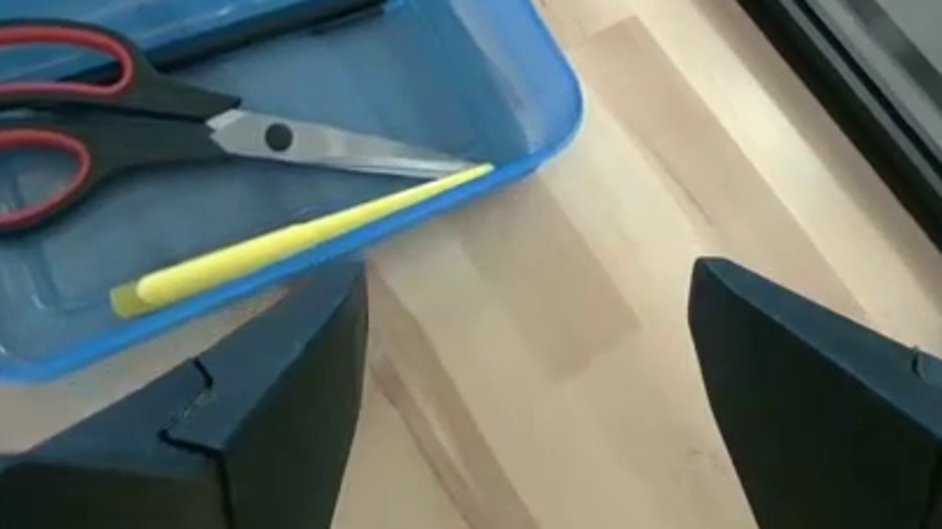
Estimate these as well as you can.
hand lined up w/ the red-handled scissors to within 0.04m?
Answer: No.
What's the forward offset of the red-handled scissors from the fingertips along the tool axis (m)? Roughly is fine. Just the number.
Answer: 0.16
